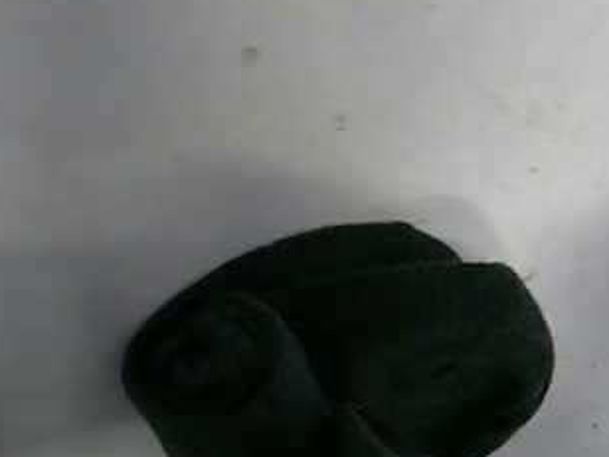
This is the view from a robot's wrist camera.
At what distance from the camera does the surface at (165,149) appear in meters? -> 0.147
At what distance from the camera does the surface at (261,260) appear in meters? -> 0.167
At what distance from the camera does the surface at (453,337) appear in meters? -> 0.175
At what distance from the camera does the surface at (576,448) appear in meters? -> 0.261
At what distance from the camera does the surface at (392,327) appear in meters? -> 0.169
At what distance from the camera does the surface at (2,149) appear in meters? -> 0.131
